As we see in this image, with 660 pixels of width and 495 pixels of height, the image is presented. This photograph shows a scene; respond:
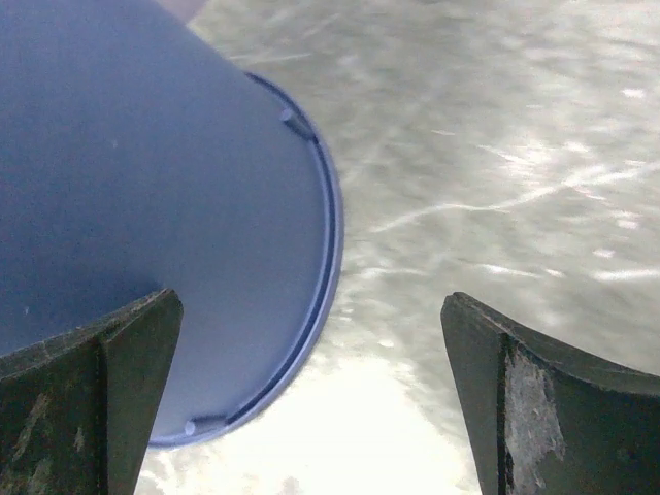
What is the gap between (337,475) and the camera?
0.720 feet

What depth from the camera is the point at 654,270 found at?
0.183 meters

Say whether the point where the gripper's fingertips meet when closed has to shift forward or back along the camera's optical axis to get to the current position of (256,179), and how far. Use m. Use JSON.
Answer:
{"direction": "forward", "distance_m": 0.040}

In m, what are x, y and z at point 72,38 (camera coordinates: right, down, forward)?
(-0.071, -0.057, 0.121)

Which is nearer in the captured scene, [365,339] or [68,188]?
[68,188]

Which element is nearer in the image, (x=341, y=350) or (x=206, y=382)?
(x=206, y=382)

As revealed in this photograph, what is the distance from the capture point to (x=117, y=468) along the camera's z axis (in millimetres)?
105

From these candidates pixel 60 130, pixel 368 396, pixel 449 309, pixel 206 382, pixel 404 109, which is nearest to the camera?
pixel 60 130

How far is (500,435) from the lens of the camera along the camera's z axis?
0.100 m

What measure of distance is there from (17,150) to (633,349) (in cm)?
22.3

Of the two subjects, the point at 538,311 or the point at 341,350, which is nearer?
the point at 538,311

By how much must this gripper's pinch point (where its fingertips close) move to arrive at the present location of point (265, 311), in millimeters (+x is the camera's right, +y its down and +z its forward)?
(-24, 12, 61)

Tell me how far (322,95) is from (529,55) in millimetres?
115

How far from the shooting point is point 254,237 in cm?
19.1

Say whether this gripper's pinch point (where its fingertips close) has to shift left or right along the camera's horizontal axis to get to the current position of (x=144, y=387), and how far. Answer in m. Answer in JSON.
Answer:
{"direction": "left", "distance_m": 0.044}

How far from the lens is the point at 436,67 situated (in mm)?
242

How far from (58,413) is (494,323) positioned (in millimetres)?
95

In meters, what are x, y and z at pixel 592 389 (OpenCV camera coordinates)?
(0.039, 0.021, 0.066)

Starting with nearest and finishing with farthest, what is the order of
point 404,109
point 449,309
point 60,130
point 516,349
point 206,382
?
point 516,349 → point 60,130 → point 449,309 → point 206,382 → point 404,109

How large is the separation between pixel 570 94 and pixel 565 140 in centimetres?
2.4

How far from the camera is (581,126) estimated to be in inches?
8.11

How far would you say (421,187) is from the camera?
0.761ft

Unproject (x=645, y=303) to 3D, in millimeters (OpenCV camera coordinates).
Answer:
(129, 23, 182)

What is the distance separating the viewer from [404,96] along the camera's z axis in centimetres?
24.7

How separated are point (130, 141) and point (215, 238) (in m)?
0.048

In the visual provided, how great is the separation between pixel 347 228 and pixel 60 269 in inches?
5.88

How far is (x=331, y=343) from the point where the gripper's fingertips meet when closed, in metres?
0.092
